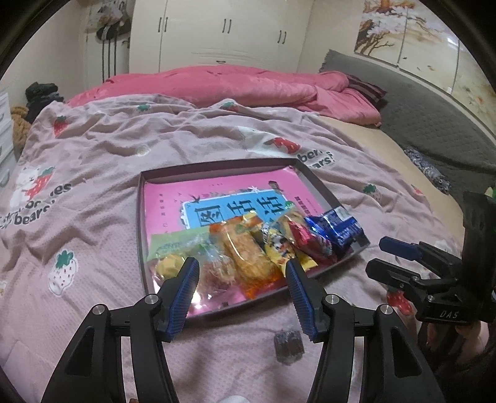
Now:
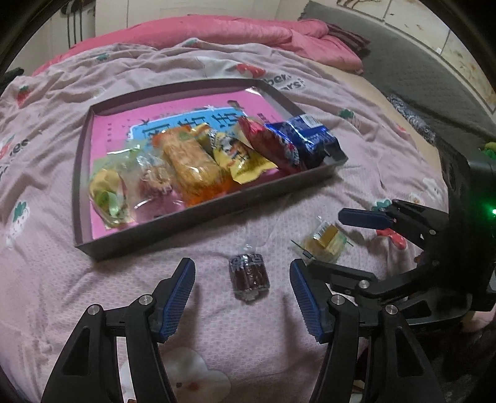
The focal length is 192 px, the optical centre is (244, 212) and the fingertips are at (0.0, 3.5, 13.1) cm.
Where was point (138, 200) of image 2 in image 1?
[208, 290]
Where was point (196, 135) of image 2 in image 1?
[249, 227]
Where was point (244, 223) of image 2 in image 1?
[287, 305]
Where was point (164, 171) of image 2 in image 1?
[230, 268]
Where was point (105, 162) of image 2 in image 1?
[166, 242]
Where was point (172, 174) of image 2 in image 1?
[235, 269]
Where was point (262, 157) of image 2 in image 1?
[305, 256]
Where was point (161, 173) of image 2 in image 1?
[228, 269]
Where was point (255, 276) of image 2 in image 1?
[296, 347]
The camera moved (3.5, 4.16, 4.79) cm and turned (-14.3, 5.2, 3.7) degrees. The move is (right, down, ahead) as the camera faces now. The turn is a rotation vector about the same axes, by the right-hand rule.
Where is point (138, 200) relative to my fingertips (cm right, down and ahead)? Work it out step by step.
Match in image 1: (208, 290)
Lens distortion: too large to triangulate
Estimated depth ≈ 13.8 cm
Right of the camera ≈ -8.5 cm
Down from the camera ≈ -1.0 cm
From the fingertips = (right, down, depth) - fingertips = (-8.5, -1.0, 13.8) - (0.0, 3.5, 13.1) = (-8.5, -4.5, 0.7) cm
Between the fingers? no
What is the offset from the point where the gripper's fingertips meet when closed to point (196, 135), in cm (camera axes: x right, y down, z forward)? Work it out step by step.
Match in image 1: (249, 227)
Lens distortion: too large to triangulate
Estimated depth ≈ 18.5 cm
Right of the camera ≈ -5.0 cm
Down from the camera ≈ -8.1 cm
From the fingertips = (right, down, depth) - fingertips = (-5.0, -8.1, 18.5) - (0.0, 3.5, 13.1) = (-5.0, -11.6, 5.4) cm
Between the fingers? no
